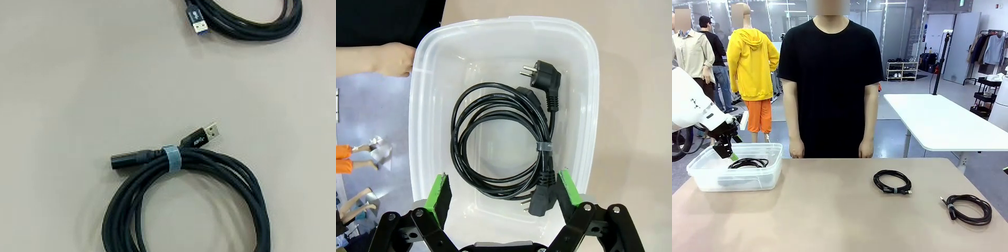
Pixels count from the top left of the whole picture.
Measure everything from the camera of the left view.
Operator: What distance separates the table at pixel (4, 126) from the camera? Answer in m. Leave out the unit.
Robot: 0.347
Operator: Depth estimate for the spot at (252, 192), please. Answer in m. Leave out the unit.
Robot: 0.331
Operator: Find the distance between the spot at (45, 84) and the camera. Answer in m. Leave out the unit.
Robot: 0.369
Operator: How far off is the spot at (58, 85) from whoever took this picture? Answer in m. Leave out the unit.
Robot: 0.370
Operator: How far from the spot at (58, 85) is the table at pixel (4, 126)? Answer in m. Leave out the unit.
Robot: 0.063
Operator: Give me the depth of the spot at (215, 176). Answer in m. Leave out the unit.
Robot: 0.348
